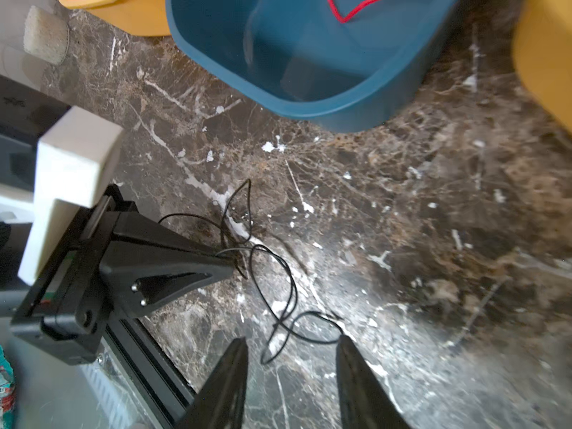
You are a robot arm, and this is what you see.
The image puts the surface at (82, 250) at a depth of 146 millimetres.
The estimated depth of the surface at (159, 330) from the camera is 252 millimetres.
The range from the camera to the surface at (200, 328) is 222 millimetres.
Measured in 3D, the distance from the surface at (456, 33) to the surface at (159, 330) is 327 millimetres.
